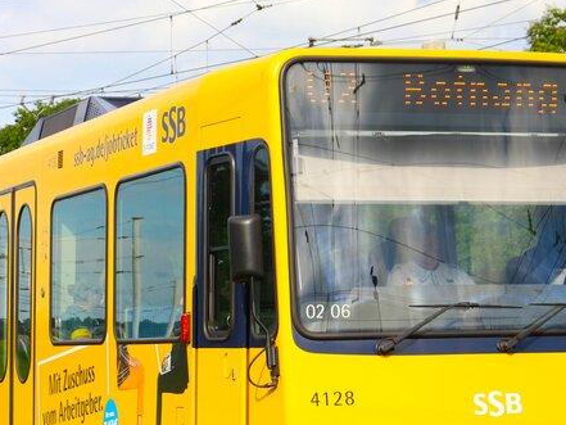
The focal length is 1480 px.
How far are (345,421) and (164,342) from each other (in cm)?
154

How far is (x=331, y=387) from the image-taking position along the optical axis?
7291mm

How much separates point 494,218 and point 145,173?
88.1 inches

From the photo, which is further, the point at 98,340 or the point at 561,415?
the point at 98,340

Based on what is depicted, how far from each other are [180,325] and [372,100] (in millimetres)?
1660

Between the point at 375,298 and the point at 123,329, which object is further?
the point at 123,329

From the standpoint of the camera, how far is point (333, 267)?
7505 mm

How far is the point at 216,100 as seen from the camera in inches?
323

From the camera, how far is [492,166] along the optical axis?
7.94m

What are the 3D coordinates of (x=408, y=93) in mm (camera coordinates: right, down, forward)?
(655, -624, 7921)

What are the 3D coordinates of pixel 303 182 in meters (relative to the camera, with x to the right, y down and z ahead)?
(0.10, -0.15, 7.59)

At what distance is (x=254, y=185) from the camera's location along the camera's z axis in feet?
25.4

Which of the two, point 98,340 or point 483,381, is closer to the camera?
point 483,381

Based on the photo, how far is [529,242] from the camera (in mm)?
7872

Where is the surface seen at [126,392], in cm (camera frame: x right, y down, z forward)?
(-95, 109, 888)

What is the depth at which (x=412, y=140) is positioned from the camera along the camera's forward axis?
7.83m

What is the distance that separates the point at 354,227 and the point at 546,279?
109cm

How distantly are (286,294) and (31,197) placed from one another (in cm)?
394

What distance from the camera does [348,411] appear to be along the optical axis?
7319mm

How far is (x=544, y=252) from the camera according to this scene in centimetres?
791

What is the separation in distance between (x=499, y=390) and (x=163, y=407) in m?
1.96
